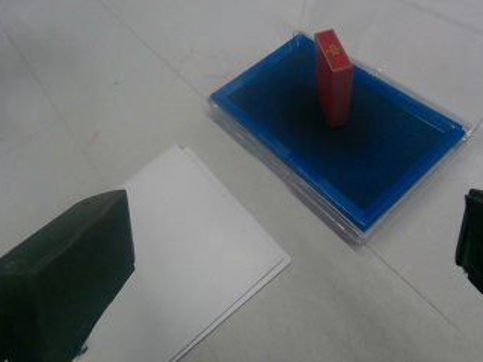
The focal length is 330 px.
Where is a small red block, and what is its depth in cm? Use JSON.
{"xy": [334, 65], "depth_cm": 15.7}
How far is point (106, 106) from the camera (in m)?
0.254
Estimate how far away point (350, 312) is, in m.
0.155
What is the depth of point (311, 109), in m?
0.201
